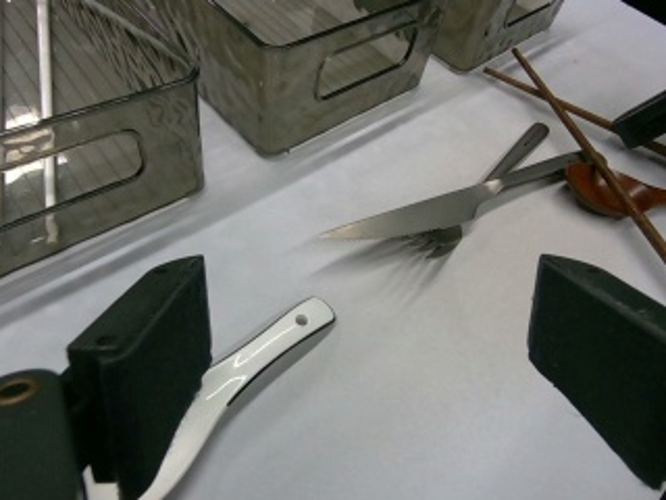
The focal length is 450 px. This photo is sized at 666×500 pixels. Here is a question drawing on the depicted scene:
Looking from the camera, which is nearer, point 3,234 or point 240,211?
point 3,234

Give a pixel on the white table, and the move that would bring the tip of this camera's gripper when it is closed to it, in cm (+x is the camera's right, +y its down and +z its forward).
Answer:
(436, 415), offset (3.8, 6.9, 9.5)

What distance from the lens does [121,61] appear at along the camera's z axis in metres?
0.281

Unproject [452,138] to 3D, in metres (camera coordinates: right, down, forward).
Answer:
(0.085, -0.079, 0.319)

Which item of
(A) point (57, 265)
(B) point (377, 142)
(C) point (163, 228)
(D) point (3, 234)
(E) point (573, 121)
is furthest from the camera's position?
(E) point (573, 121)

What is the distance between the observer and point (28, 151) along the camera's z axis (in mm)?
174

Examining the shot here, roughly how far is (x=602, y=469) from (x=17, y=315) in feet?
0.911

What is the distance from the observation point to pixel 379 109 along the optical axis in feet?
1.068

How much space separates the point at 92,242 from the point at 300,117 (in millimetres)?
135

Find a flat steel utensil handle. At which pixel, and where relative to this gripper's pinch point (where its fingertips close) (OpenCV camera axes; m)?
(252, 361), offset (-0.045, 0.042, 0.086)

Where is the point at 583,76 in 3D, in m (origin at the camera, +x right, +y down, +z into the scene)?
(0.220, -0.153, 0.393)

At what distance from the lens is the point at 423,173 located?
296 mm

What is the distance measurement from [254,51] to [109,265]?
0.130 metres

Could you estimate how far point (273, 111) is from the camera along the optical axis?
253mm

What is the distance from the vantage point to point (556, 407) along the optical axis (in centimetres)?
21.9

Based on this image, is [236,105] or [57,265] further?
[236,105]

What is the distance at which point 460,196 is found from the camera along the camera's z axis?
270 millimetres

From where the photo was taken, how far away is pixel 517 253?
0.270m

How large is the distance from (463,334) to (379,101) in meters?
0.177
